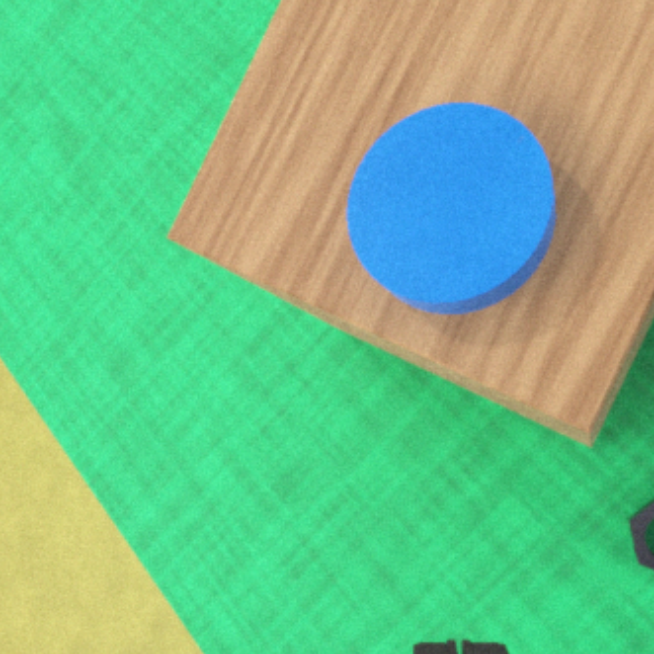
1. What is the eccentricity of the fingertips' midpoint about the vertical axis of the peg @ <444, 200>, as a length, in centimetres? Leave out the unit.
6.9
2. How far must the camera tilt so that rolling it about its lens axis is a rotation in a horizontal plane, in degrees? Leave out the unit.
26
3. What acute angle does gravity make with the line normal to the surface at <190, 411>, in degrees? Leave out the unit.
0
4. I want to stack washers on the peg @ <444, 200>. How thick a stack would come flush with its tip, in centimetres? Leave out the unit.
0.7
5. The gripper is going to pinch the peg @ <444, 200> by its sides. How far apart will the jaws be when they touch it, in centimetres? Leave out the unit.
2.9
